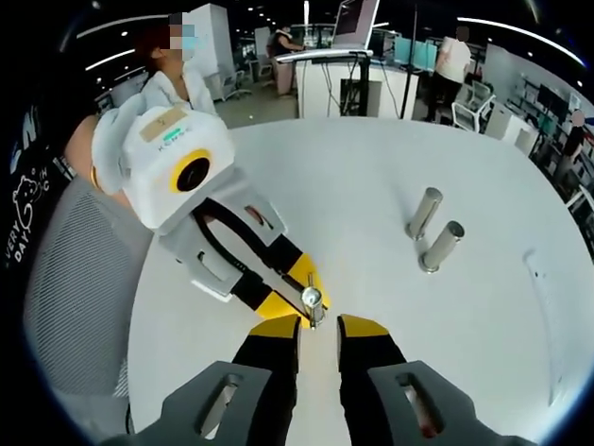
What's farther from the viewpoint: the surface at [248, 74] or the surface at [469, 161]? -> The surface at [248, 74] is further away.
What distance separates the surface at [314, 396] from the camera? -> The surface at [314, 396] sits about 0.118 m away.
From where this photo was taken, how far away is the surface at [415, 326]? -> Roughly 0.144 m from the viewpoint.
